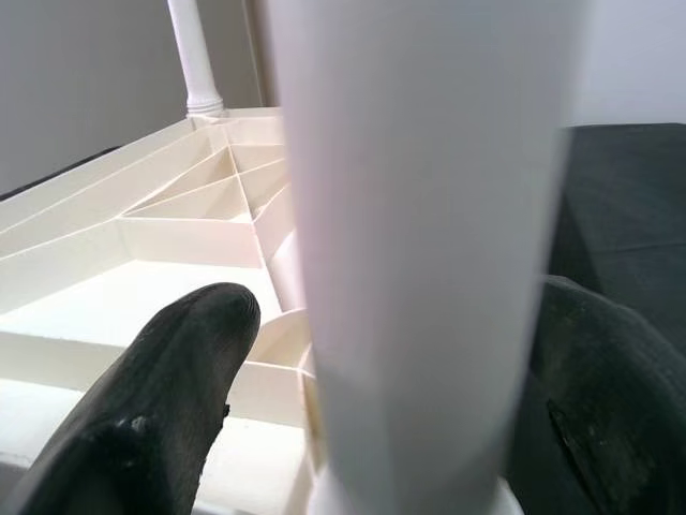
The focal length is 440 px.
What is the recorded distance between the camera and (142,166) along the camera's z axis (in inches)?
15.83

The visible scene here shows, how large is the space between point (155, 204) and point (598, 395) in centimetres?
29.3

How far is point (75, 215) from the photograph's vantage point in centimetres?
32.4

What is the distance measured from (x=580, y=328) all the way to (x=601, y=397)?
0.036 ft

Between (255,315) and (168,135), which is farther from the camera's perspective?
(168,135)

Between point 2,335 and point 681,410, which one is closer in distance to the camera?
point 681,410

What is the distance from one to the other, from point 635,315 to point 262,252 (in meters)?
0.196

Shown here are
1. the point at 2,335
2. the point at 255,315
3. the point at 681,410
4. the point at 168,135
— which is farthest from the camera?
the point at 168,135

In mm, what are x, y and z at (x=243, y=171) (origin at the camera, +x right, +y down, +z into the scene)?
(-87, -68, 381)

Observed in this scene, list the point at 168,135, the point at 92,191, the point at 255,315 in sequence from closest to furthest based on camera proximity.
the point at 255,315 < the point at 92,191 < the point at 168,135

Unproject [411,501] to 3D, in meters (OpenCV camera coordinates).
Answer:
(0.011, 0.040, 0.068)

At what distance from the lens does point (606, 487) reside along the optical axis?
63 mm

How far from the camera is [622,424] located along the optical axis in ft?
0.205

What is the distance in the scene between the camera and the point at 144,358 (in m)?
0.064

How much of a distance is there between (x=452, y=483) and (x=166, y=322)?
2.04 inches

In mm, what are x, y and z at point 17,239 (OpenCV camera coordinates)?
(-219, -5, 289)

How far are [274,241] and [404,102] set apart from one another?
8.78 inches

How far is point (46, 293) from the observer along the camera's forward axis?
0.254 m

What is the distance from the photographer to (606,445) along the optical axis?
0.065m

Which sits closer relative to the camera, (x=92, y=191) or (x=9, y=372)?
(x=9, y=372)

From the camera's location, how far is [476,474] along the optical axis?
0.214 feet

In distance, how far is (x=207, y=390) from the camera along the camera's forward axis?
74mm

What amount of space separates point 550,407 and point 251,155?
14.32 inches
